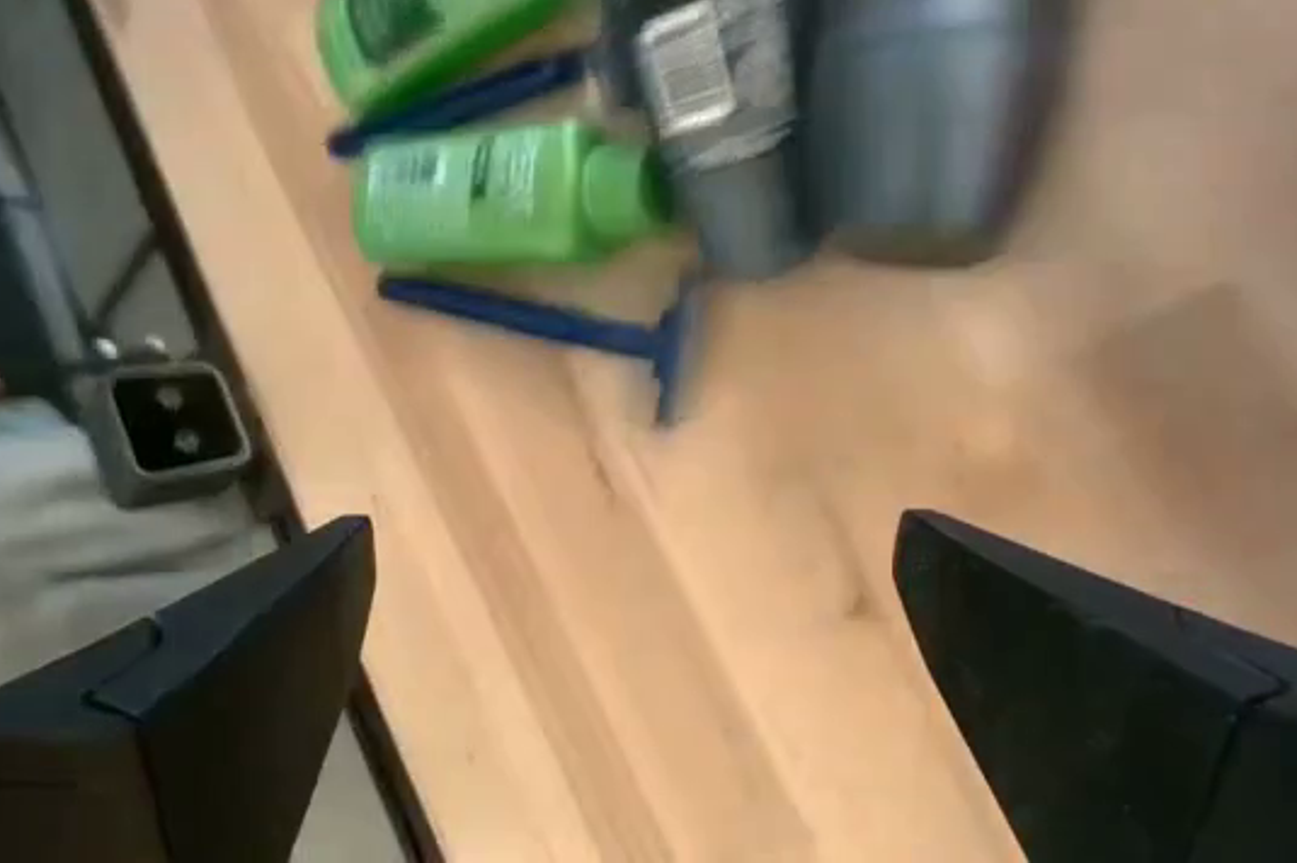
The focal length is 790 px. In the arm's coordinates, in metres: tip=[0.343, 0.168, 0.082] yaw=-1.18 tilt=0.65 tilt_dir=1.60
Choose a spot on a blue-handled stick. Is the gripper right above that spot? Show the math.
Blue-handled stick: at (561, 328)
Where the gripper would land: (851, 464)
Error right in the image ≈ -0.076 m
Error up in the image ≈ 0.030 m
Image right, in the arm's axes = (cos(yaw), sin(yaw)) = (cos(-1.18), sin(-1.18)) = (0.381, -0.925)
Image up, in the arm's axes = (-sin(yaw), cos(yaw)) = (0.925, 0.381)
Move = error right × image right + error up × image up = -0.076 × (0.381, -0.925) + 0.030 × (0.925, 0.381) = (-0.001, 0.082) m
New position = tip + move = (0.343, 0.168) + (-0.001, 0.082) = (0.342, 0.250) m
Distance to move = √((-0.001)² + 0.082²) = 0.082 m
Lined up (within 0.02 m)? 0.082 ≥ 0.02, so no
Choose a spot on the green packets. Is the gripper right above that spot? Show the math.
Green packets: at (498, 190)
Where the gripper would land: (851, 464)
Error right in the image ≈ -0.089 m
Error up in the image ≈ 0.066 m
Image right, in the arm's axes = (cos(yaw), sin(yaw)) = (cos(-1.18), sin(-1.18)) = (0.381, -0.925)
Image up, in the arm's axes = (-sin(yaw), cos(yaw)) = (0.925, 0.381)
Move = error right × image right + error up × image up = -0.089 × (0.381, -0.925) + 0.066 × (0.925, 0.381) = (0.027, 0.107) m
New position = tip + move = (0.343, 0.168) + (0.027, 0.107) = (0.370, 0.275) m
Distance to move = √(0.027² + 0.107²) = 0.110 m
Lined up (within 0.02 m)? 0.110 ≥ 0.02, so no
